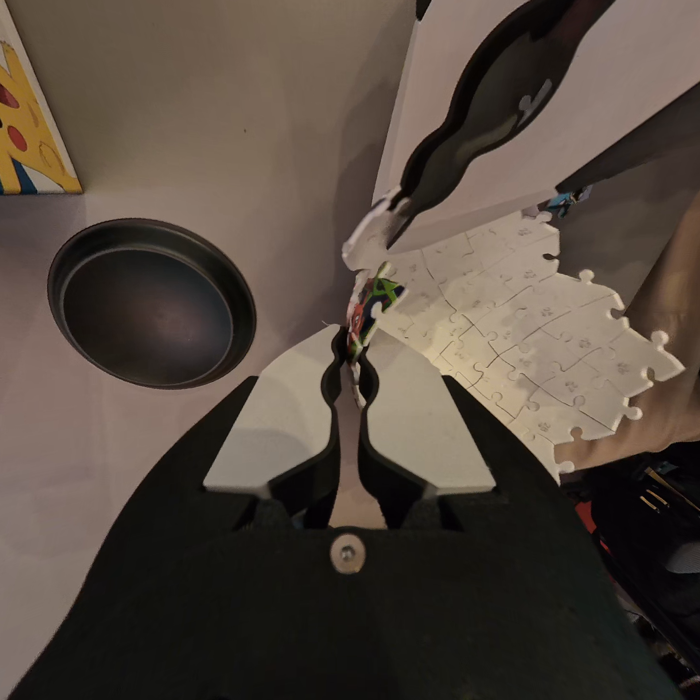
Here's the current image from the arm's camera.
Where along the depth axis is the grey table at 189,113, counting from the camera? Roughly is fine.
12 cm
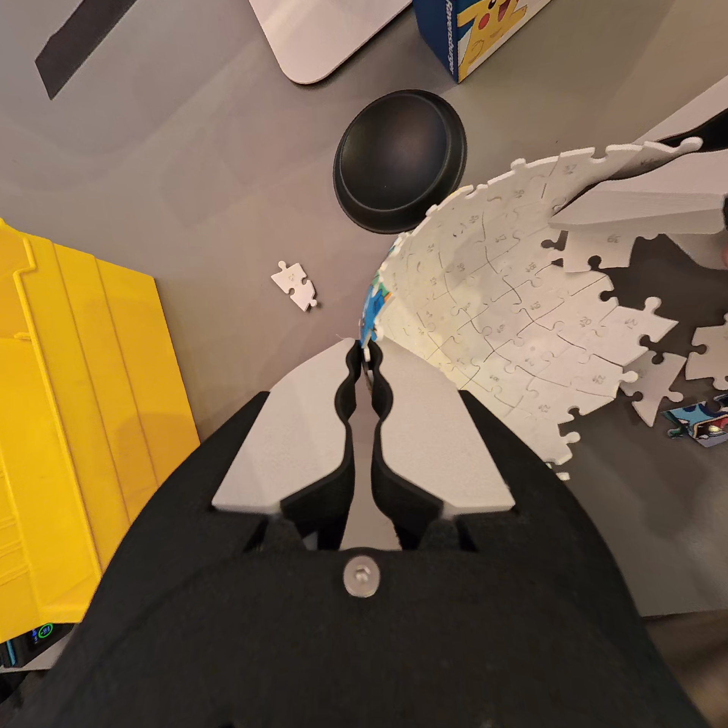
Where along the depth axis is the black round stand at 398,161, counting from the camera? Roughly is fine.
20 cm
